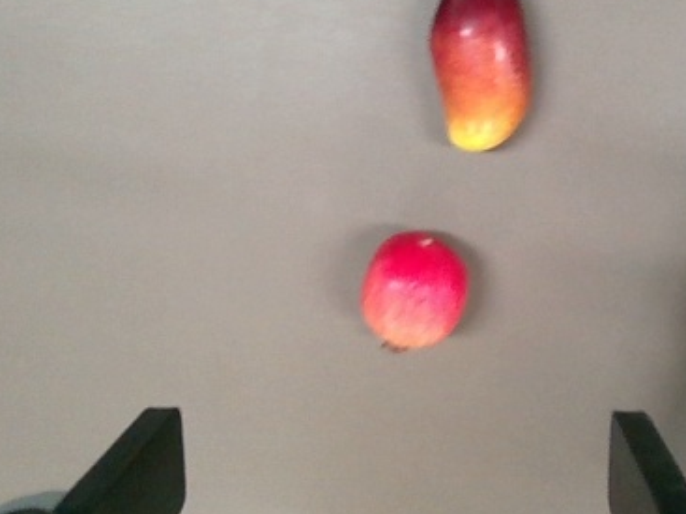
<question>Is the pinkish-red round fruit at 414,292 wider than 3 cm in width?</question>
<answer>Yes.</answer>
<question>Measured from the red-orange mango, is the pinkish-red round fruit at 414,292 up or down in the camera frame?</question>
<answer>down</answer>
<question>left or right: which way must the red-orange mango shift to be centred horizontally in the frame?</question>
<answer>left</answer>
